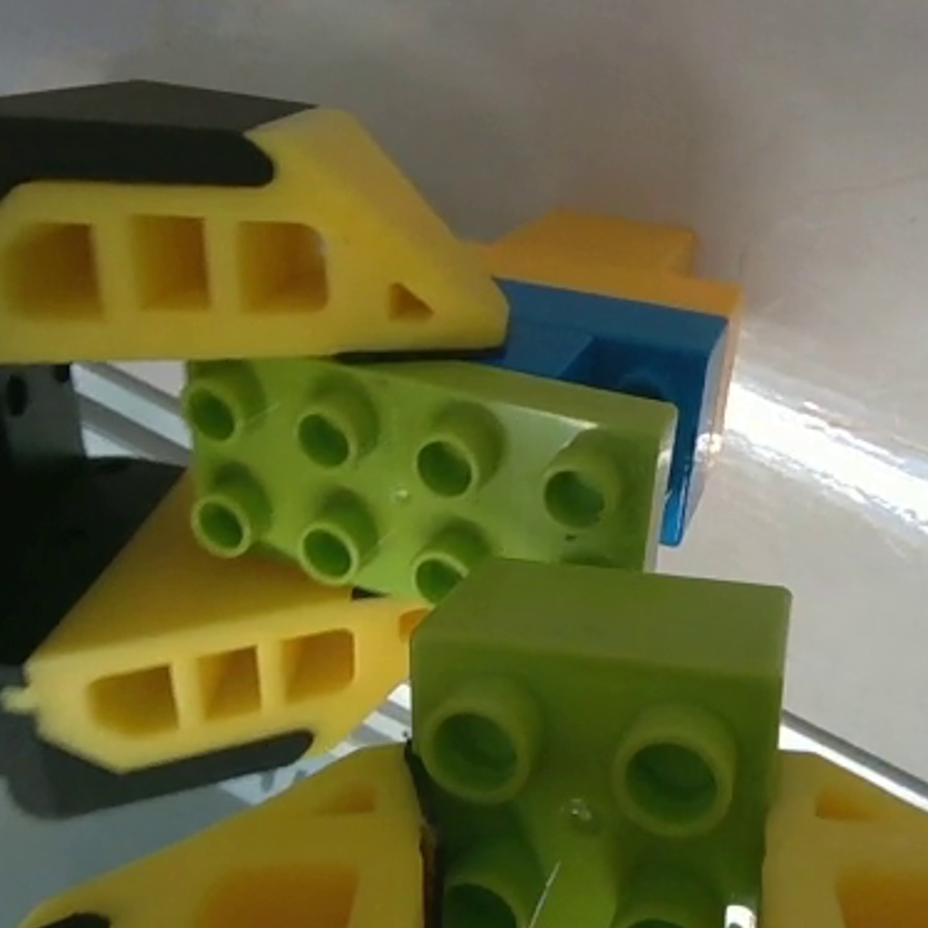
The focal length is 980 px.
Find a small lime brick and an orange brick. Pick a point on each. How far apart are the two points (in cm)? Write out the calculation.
Small lime brick: at (599, 658), depth ~ 7.9 cm
Orange brick: at (599, 264), depth ~ 17.1 cm
Gap across the image ~ 5.0 cm
Depth gap = 17.1 - 7.9 = 9.2 cm
Straight-line distance = sqrt(gap across the image**2 + depth gap**2) = sqrt(5.0**2 + 9.2**2) = 10.5 cm
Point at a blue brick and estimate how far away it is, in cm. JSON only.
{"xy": [648, 373], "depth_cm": 13.4}
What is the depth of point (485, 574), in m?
0.095
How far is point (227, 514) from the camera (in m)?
0.130
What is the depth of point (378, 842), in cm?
7.4
